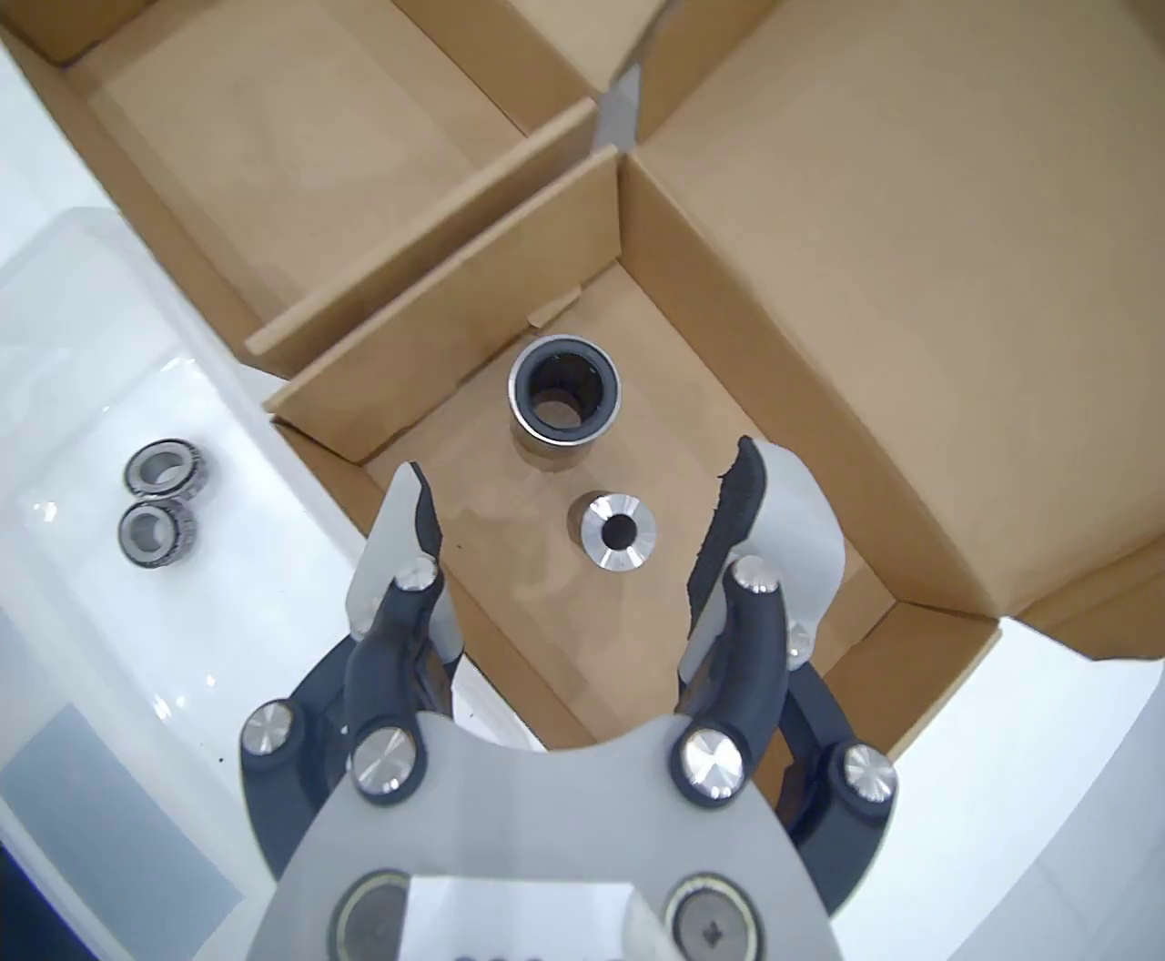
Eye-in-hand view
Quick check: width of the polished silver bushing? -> 3.8 cm
